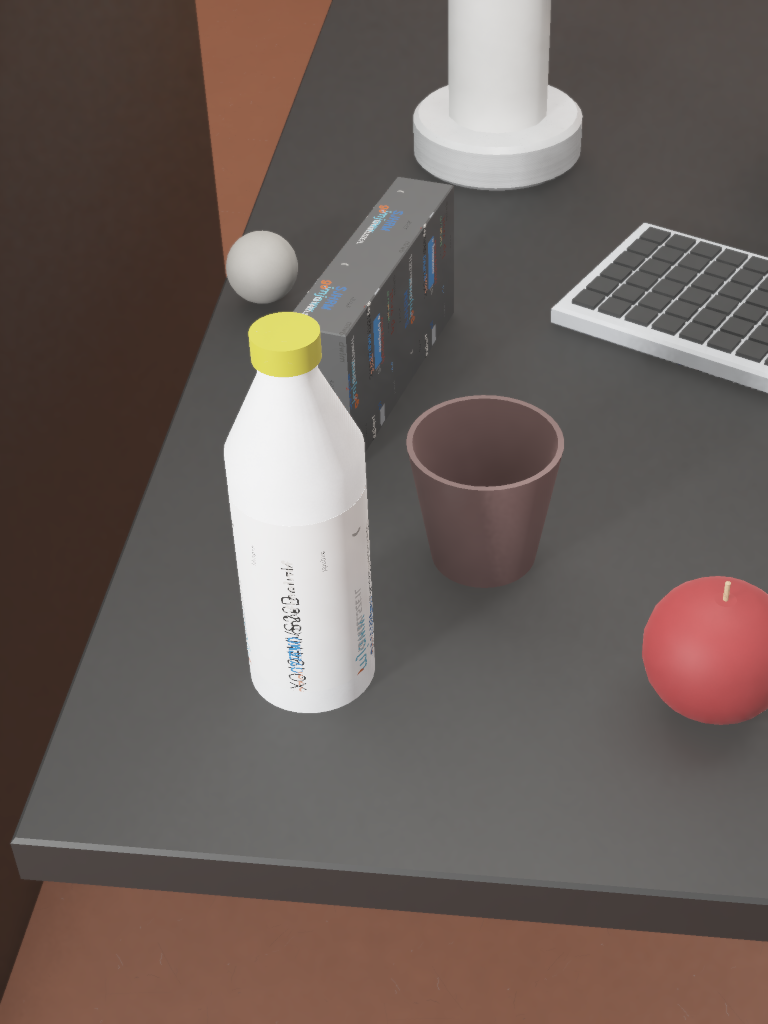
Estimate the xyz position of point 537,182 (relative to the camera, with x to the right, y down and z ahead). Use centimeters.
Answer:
(11.4, -24.5, 114.4)

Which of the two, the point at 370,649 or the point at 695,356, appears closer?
the point at 370,649

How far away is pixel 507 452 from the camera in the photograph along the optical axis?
2.714 feet

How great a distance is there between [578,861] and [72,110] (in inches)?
46.64

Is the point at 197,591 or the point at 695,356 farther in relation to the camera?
the point at 695,356

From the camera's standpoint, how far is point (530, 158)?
1.129 metres

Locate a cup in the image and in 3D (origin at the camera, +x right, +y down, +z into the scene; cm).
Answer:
(484, 455), at (5.4, -3.0, 83.2)

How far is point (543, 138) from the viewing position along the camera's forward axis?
1133mm

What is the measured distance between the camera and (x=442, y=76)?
1303mm

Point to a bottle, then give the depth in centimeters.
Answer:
(300, 525), 67.2 centimeters

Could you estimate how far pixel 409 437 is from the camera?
2.593 feet

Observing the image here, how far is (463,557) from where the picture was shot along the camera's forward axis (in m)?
0.798

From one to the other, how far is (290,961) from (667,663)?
0.985m

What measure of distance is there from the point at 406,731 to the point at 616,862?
0.395 ft

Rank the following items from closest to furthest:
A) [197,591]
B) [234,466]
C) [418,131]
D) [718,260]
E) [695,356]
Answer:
[234,466] < [197,591] < [695,356] < [718,260] < [418,131]

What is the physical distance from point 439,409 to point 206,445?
0.565 ft

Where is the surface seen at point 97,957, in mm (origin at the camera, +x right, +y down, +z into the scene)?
(-296, 460, 1592)

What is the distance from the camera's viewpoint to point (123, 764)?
0.727 m

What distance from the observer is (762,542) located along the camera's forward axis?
834mm
